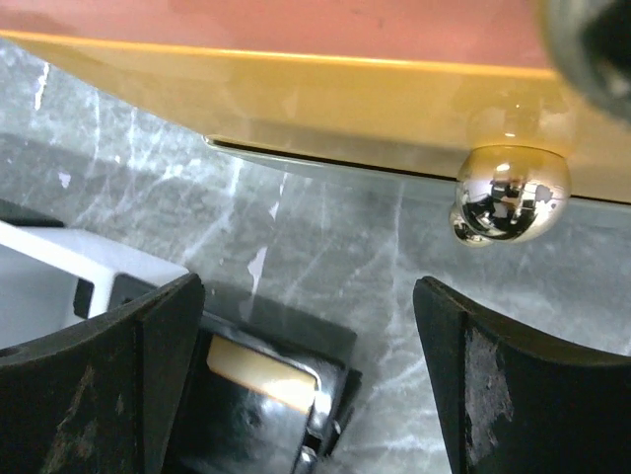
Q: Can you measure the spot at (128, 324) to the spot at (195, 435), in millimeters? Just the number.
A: 204
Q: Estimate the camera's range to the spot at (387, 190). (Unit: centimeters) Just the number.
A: 22.0
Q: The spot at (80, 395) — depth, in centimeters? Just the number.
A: 7.4
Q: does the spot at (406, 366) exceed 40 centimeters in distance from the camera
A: No.
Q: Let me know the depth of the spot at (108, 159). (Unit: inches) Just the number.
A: 11.3
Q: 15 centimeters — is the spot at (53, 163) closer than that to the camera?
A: No.
